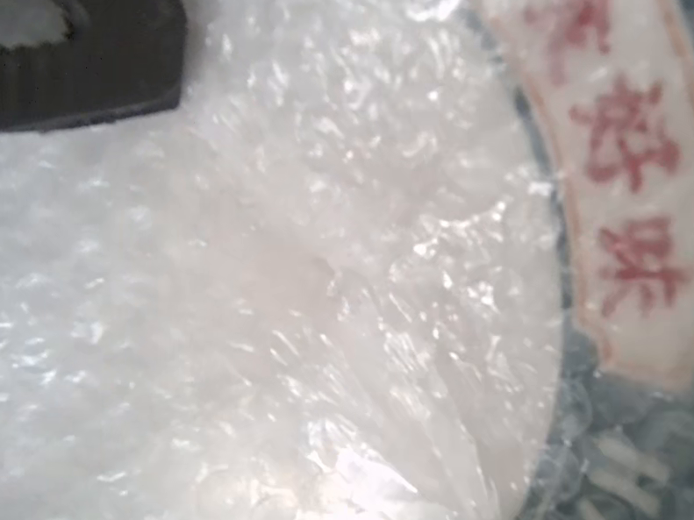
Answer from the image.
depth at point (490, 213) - 9.6cm
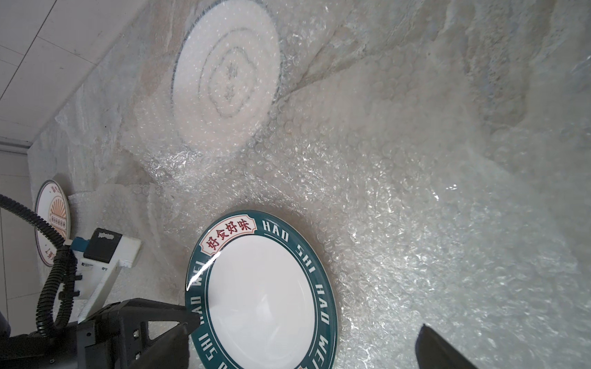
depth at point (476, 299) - 16.7cm
